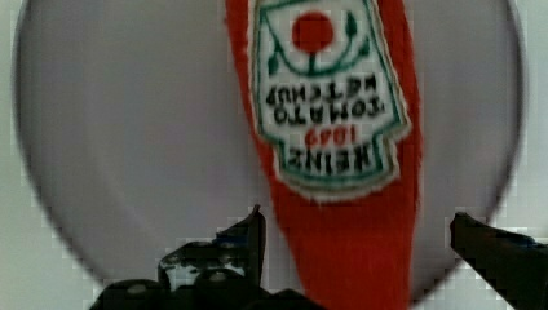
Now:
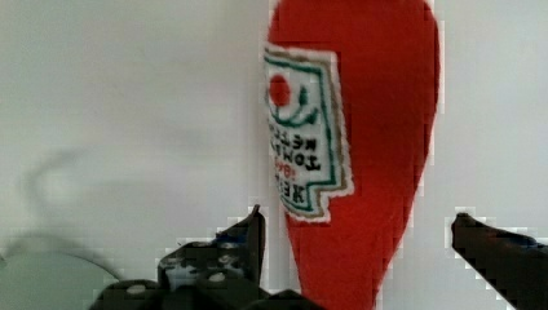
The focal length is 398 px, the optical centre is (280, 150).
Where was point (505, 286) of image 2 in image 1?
on the gripper
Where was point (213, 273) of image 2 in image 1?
on the gripper
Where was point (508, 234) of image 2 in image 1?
on the gripper
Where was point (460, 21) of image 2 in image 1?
out of view
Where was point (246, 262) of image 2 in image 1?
on the gripper
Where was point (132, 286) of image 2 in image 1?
on the gripper
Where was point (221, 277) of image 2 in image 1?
on the gripper
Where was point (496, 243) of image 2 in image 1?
on the gripper
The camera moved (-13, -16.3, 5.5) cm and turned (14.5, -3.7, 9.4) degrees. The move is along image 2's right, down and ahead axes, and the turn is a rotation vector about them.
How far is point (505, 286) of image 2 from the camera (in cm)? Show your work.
Match in image 1: it moves with the camera, so can't triangulate
Depth ≈ 14.0 cm
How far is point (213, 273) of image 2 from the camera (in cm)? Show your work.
Match in image 1: it moves with the camera, so can't triangulate
Depth ≈ 10.2 cm
